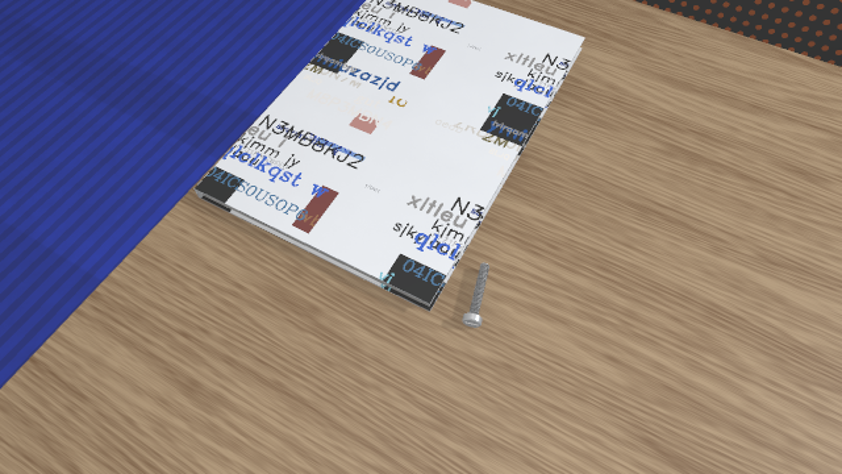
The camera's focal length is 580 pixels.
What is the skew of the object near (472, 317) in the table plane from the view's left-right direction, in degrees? Approx. 75°
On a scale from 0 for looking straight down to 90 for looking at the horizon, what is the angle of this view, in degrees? Approx. 31°
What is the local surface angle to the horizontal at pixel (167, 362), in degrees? Approx. 0°
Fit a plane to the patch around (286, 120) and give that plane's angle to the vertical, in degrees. Approx. 90°
